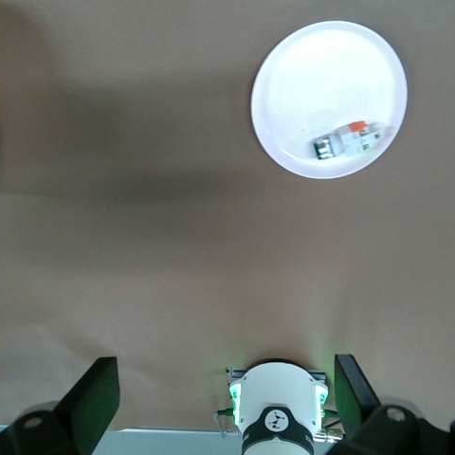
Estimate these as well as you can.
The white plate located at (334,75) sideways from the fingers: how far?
right 113 mm

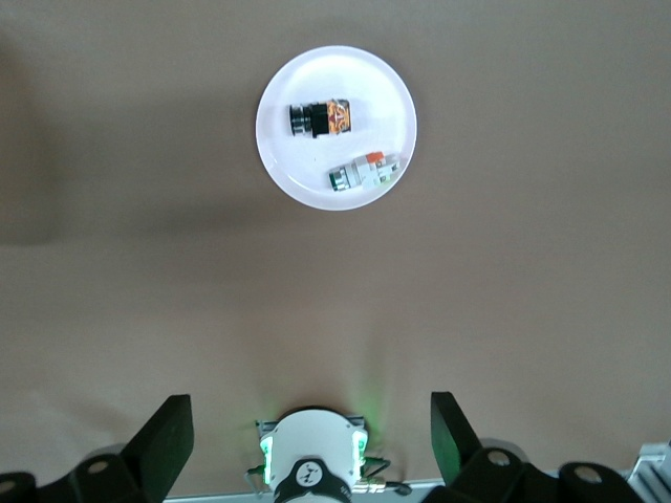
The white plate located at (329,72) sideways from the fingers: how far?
right 5 mm

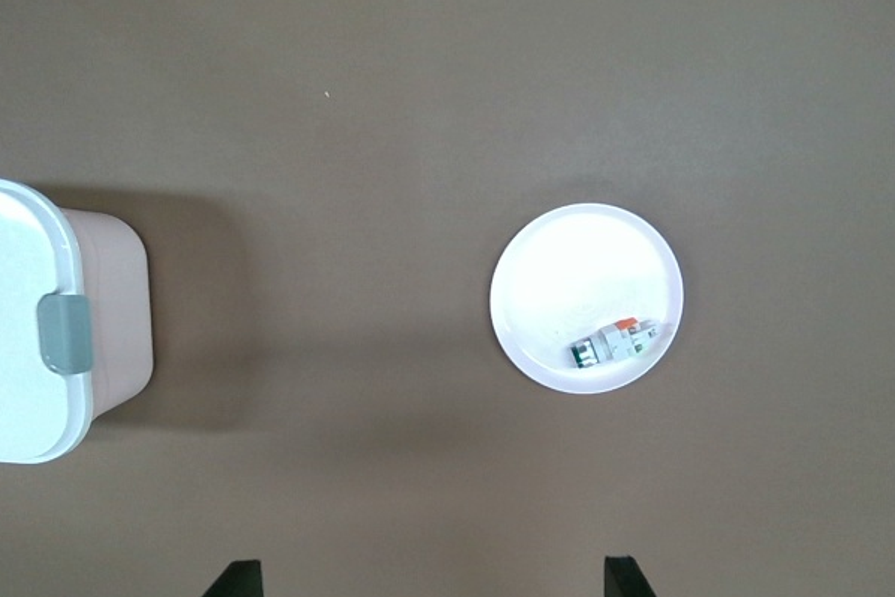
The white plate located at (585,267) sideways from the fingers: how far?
right 126 mm

